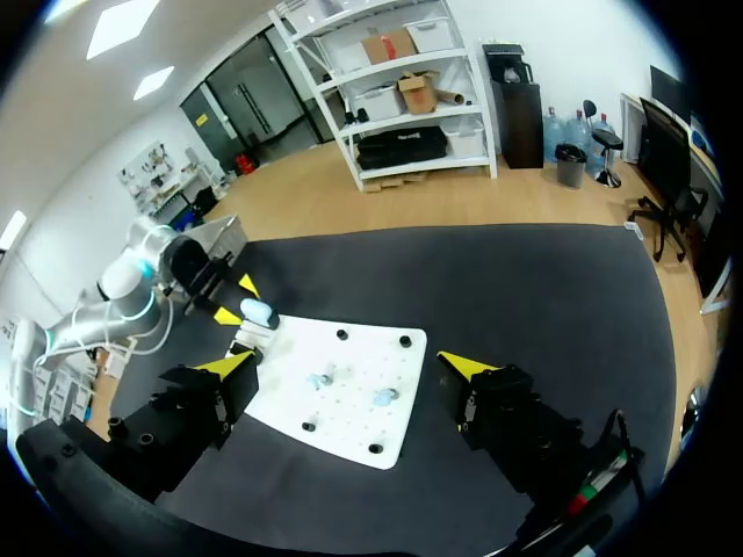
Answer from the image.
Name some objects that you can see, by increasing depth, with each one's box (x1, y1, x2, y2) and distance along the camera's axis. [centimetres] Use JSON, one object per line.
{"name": "light blue plastic part", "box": [373, 389, 399, 407], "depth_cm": 21.8}
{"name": "light blue plastic part", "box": [306, 374, 332, 390], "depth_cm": 24.8}
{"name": "white pegboard", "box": [245, 316, 427, 470], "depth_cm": 25.3}
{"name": "light blue plastic part", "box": [240, 298, 273, 328], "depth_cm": 32.2}
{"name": "cardboard box", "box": [398, 72, 438, 115], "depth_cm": 120.8}
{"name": "white metal shelf", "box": [339, 106, 482, 138], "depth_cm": 131.9}
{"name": "white storage bin", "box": [355, 82, 406, 121], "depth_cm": 137.3}
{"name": "white storage bin", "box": [441, 118, 485, 159], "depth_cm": 147.0}
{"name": "white metal shelf", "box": [360, 154, 490, 180], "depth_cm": 164.2}
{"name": "black bag", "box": [358, 126, 447, 169], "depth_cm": 176.9}

